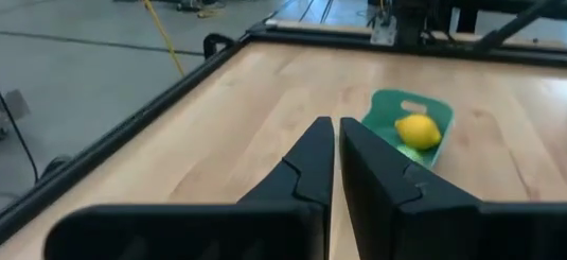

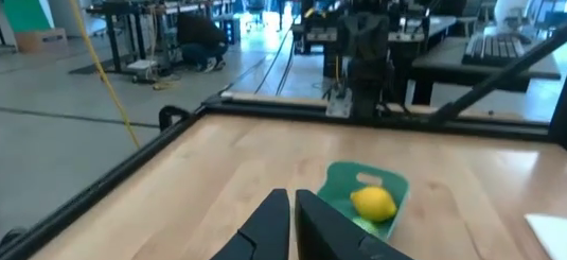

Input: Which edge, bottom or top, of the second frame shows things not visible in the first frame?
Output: Top
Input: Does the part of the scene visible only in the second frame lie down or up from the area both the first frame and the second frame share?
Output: Up
